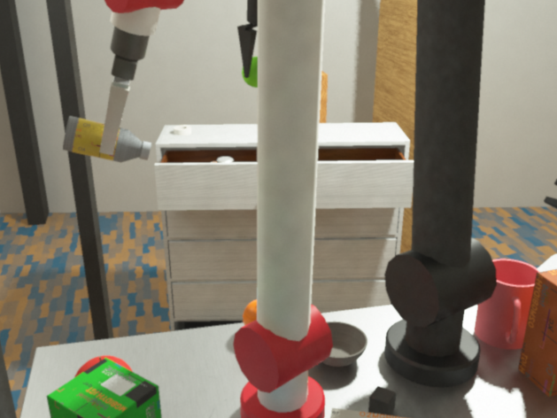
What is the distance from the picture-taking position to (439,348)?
2.915ft

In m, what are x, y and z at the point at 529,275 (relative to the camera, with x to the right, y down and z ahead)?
(0.403, 0.107, 0.986)

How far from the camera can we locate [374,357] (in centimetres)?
94.7

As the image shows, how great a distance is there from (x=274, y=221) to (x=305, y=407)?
0.894ft

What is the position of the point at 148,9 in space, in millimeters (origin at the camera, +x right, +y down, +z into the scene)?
(-184, -282, 858)

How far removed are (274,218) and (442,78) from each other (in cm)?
28.2

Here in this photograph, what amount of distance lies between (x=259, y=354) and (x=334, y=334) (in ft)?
0.844

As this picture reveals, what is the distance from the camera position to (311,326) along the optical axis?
2.507ft

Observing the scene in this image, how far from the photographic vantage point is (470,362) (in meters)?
0.884

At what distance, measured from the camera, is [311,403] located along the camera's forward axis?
0.800m

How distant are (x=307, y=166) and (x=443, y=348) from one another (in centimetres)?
39.7

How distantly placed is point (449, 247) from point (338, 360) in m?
0.231

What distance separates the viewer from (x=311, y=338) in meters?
0.758

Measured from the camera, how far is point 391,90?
2763 mm

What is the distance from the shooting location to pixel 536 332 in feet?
2.867

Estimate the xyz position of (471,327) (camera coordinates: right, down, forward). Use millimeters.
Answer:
(322, 197, 1023)

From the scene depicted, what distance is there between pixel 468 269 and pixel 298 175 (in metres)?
0.332

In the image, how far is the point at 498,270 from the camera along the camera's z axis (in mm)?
1007
